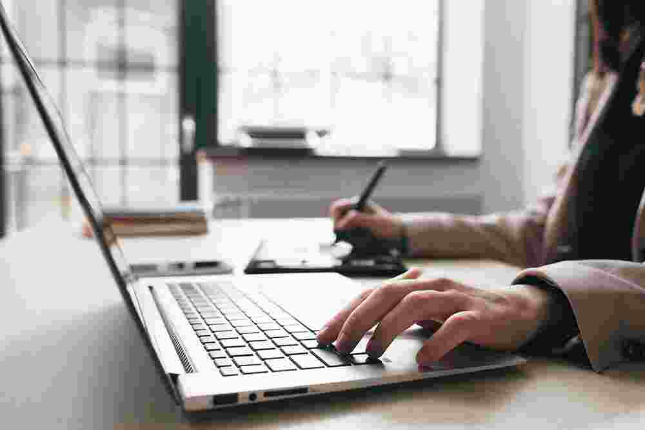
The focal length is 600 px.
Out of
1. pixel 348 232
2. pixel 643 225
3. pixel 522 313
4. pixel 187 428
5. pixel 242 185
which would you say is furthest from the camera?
pixel 242 185

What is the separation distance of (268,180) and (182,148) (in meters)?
0.44

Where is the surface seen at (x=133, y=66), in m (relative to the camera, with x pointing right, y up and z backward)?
(-0.86, 0.68, -2.74)

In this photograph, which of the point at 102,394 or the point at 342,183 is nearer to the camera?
the point at 102,394

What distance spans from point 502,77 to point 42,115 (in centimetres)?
285

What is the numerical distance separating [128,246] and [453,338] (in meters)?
0.86

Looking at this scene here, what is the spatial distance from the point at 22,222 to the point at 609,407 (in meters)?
3.19

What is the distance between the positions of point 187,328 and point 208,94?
234cm

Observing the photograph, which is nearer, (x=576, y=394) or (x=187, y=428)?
(x=187, y=428)

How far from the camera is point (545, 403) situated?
37 centimetres

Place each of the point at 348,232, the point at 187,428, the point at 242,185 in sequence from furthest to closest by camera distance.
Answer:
the point at 242,185
the point at 348,232
the point at 187,428

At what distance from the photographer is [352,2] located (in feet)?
9.49

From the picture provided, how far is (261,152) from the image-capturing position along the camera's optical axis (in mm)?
2553

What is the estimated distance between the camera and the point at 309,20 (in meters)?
2.85

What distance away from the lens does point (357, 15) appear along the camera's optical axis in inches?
114

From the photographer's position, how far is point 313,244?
108 centimetres

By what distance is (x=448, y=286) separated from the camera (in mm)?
475

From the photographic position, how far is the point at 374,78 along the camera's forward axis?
2.97m

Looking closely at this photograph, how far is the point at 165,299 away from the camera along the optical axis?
0.60 m

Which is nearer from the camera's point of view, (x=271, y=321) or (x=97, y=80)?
(x=271, y=321)

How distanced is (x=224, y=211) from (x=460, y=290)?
6.79ft

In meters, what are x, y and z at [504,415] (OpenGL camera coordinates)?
(0.11, -0.12, -0.35)

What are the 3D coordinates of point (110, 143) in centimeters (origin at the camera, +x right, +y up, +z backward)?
(-97, 33, -276)
